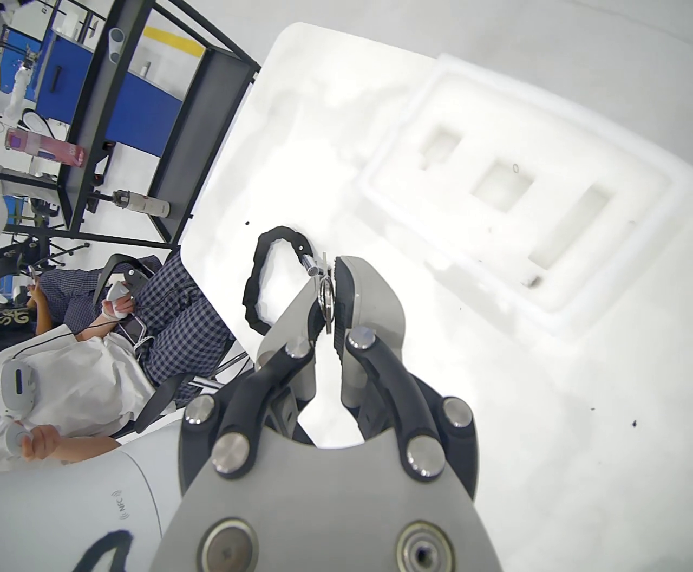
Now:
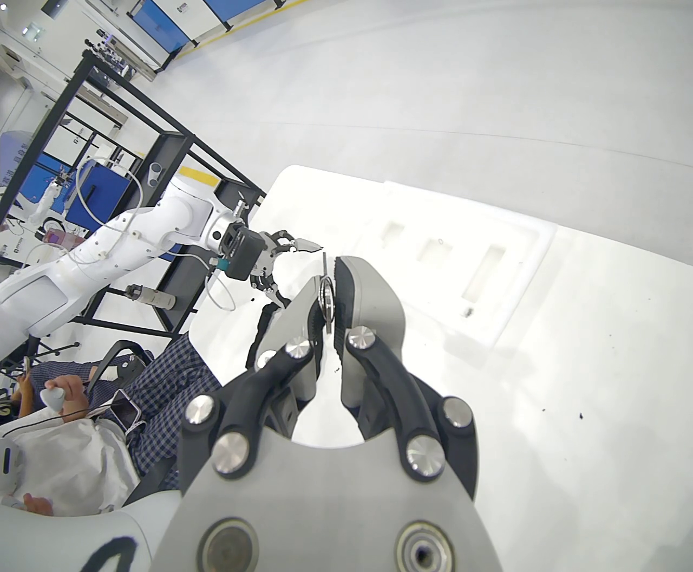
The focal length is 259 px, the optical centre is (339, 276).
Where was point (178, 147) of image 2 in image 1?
[139, 3]
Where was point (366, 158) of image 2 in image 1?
[398, 20]
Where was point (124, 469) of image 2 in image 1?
[138, 381]
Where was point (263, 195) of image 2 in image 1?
[257, 69]
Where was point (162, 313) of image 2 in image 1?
[158, 222]
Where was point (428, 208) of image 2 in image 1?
[504, 110]
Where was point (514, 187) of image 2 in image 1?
[593, 85]
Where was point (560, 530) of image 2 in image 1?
[571, 522]
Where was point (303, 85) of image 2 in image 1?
out of view
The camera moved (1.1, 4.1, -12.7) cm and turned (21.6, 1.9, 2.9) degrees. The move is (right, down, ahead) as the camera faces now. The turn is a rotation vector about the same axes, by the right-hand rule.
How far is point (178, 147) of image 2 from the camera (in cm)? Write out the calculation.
In image 1: (139, 3)
Lens distortion: too large to triangulate
Depth ≈ 92.4 cm
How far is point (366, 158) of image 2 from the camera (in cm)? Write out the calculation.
In image 1: (398, 20)
Lens distortion: too large to triangulate
Depth ≈ 144.1 cm
